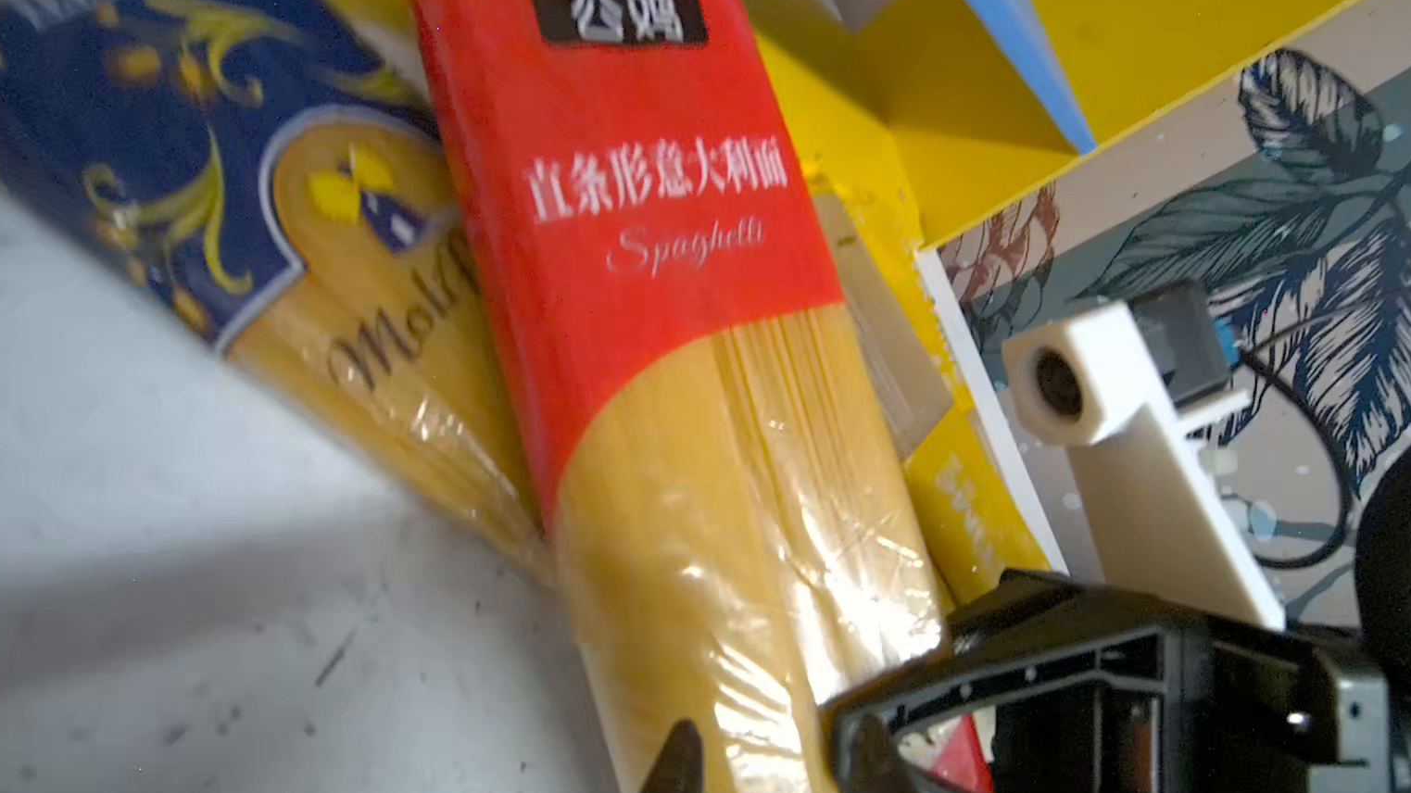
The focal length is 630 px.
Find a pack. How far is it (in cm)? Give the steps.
Pixel: (707, 438)
Endpoints: (528, 451), (860, 349)
Apparent size = √((860 − 528)² + (451 − 349)²) = 347 px
Real size ≈ 8.3 cm
Depth = focal length × real size / apparent size = 630 × 8.3 / 347 = 15.1 cm
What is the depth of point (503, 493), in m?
0.152
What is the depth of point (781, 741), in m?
0.132
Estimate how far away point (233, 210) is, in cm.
12.5
